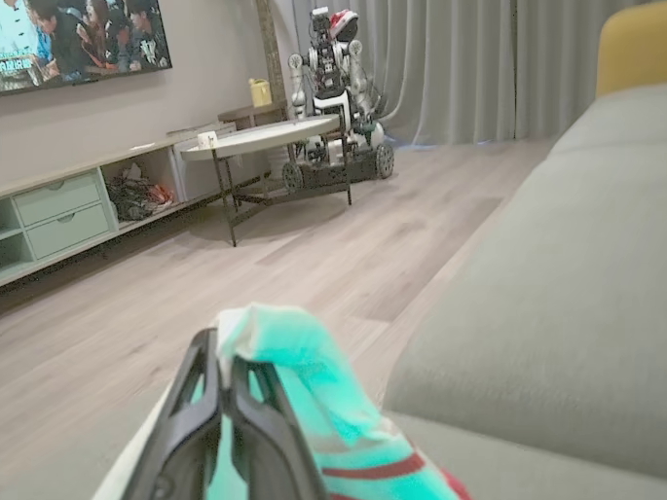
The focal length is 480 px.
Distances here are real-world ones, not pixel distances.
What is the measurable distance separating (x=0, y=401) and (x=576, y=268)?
54.02 inches

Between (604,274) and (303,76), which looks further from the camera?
(303,76)

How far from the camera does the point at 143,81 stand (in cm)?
244.4

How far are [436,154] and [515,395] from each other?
8.922ft

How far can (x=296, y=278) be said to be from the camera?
169.4 cm

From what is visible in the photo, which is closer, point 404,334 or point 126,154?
point 404,334

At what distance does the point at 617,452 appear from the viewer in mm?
476

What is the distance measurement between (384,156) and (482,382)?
2.30 meters

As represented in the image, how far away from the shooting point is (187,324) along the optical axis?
58.15 inches

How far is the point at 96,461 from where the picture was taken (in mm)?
438

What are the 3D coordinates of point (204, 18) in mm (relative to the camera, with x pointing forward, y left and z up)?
(2753, 731, 1346)

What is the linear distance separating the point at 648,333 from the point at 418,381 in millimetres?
233

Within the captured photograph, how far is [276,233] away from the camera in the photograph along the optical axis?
2183 millimetres

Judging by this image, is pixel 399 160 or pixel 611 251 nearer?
pixel 611 251

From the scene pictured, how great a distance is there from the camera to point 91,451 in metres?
0.45

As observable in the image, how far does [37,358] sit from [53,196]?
0.77 meters

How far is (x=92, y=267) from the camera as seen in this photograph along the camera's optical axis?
215.8 centimetres

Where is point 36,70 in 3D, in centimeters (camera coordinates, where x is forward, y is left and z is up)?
(188.8, 126.3, 78.7)

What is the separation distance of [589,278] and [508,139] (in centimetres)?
263.8

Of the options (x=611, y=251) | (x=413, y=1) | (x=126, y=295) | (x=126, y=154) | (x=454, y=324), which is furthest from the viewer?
(x=413, y=1)

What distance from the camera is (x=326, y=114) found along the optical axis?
2.47 meters

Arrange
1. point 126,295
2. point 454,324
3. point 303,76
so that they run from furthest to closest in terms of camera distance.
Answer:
point 303,76, point 126,295, point 454,324

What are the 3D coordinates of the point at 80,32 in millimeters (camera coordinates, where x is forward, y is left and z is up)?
(2050, 1141, 1009)
